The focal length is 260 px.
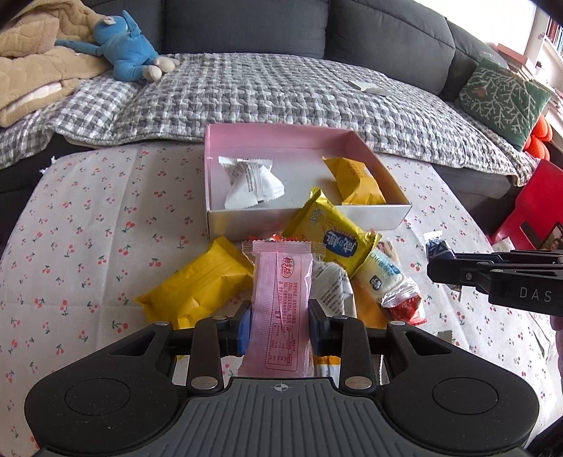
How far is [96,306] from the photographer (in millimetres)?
215

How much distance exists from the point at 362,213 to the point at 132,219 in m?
0.283

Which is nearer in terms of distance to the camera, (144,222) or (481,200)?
(144,222)

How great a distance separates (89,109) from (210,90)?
0.829 feet

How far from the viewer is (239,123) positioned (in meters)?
0.374

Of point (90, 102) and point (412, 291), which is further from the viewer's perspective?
point (90, 102)

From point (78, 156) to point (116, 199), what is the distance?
17.0 cm

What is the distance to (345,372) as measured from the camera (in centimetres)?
6.5

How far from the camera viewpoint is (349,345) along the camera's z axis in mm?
79

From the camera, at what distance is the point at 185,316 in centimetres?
19.6

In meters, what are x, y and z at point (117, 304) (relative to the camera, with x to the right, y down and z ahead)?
(-0.166, 0.062, 0.222)

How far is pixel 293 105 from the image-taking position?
1.421 ft

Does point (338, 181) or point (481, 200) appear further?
point (481, 200)

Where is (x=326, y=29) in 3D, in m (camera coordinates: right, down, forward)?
(0.161, -0.787, 0.721)

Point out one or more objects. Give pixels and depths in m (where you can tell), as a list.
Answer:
- red stool (531, 204)
- white packet (252, 183): 0.293 m
- checked cover (264, 95): 0.432 m
- red-ended roll (390, 281): 0.233 m
- pink snack packet (281, 298): 0.137 m
- blue plush toy (127, 45): 0.454 m

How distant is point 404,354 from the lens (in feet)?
0.229

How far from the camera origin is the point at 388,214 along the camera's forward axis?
1.027 feet

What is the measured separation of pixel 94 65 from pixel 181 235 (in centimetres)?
67.6
